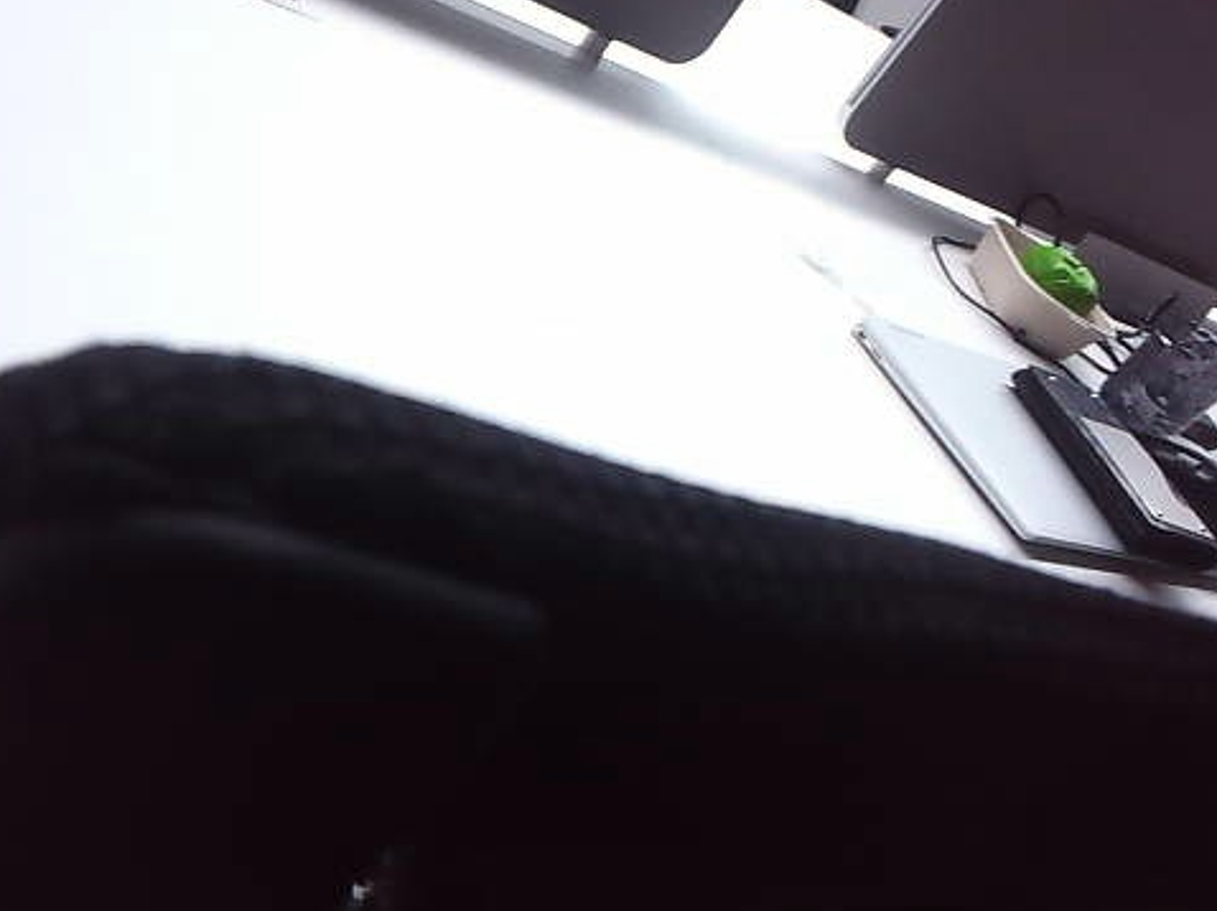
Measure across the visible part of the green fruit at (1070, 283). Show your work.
Actual span ≈ 8.6 cm
Edge pixels: (1034, 247), (1093, 306)
Span in the image = √((1093 - 1034)² + (306 - 247)²) = 83 px
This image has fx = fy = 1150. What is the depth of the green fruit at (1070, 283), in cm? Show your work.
Depth = focal length × actual span / span in the image = 1150 × 8.6 / 83 = 119.2 cm
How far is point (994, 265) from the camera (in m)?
1.206
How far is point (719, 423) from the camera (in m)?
0.649
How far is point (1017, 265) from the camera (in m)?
1.174
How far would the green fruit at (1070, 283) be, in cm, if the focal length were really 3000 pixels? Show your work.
Depth = focal length × actual span / span in the image = 3000 × 8.6 / 83 = 310.8 cm
